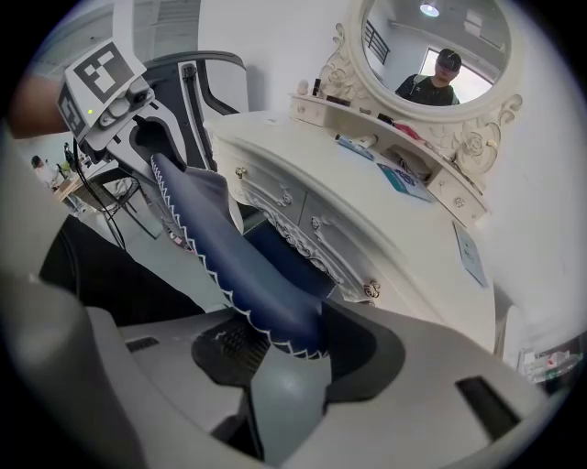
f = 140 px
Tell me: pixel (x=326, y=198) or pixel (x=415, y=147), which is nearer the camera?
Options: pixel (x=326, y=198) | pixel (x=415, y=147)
pixel (x=326, y=198)

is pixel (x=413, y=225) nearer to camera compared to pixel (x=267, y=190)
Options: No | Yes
Yes

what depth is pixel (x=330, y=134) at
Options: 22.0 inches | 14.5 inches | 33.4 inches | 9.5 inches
14.5 inches

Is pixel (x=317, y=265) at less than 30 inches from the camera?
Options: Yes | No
Yes

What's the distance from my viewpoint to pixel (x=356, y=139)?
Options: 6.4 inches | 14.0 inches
14.0 inches

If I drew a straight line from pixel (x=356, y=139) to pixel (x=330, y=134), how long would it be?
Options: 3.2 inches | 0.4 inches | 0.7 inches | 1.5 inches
3.2 inches

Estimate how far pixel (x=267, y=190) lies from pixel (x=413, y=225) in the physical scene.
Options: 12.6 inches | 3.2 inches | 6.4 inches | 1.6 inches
12.6 inches

